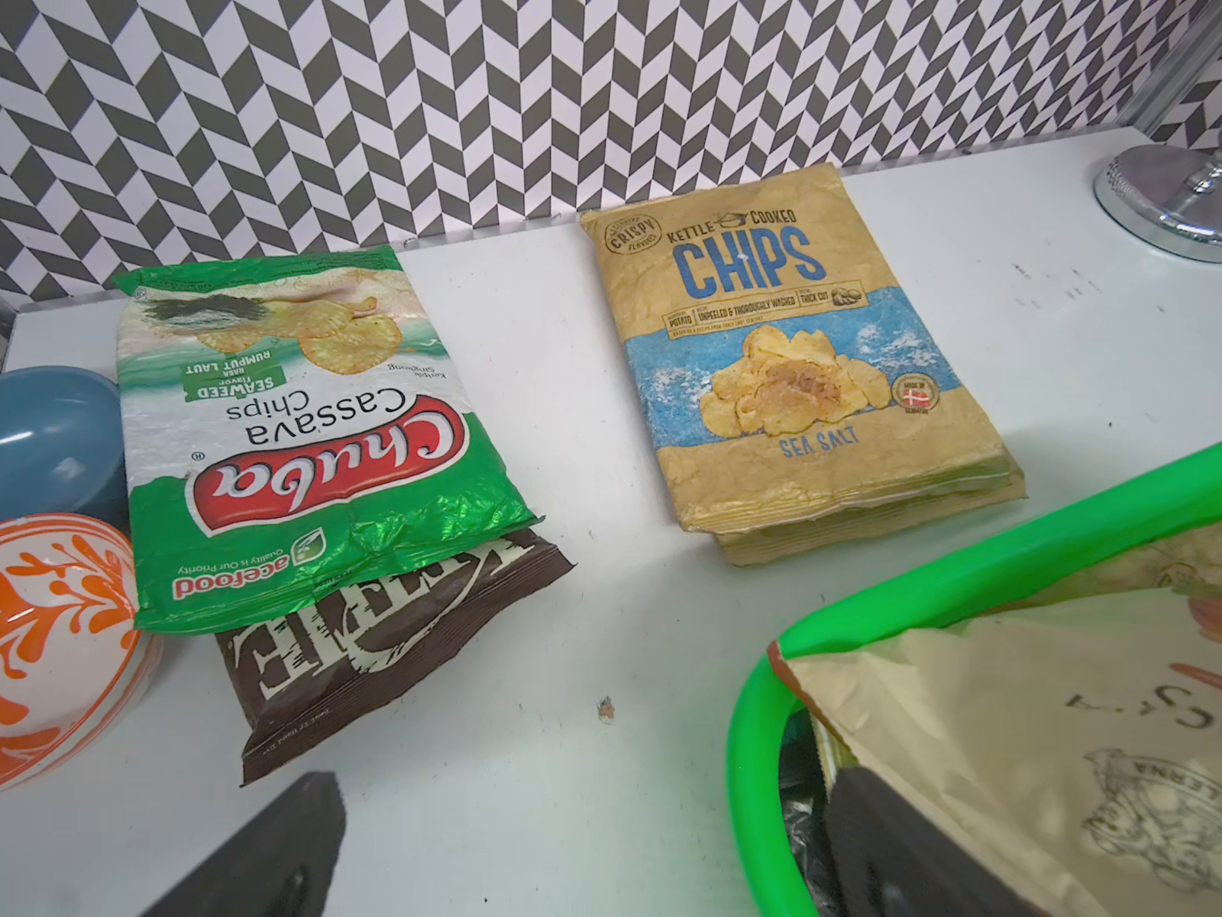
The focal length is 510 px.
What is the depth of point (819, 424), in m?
0.344
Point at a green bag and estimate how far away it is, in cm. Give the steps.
Location: (315, 472)
Edge pixels: (126, 454), (480, 424)
Span in the image = √((480 − 126)² + (454 − 424)²) = 355 px
True span ≈ 19.8 cm
Distance = focal length × true span ÷ span in the image = 510 × 19.8 ÷ 355 = 28.4 cm
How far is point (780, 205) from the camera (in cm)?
42.5
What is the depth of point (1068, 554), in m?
0.222
